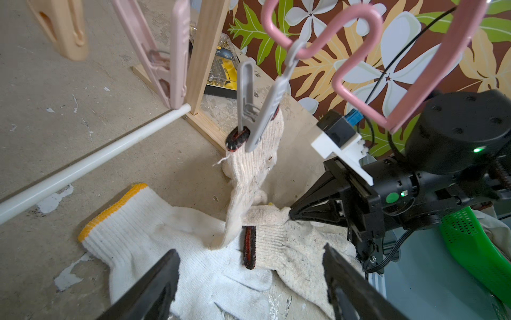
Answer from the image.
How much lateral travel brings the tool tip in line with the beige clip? 8 cm left
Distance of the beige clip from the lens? 7 cm
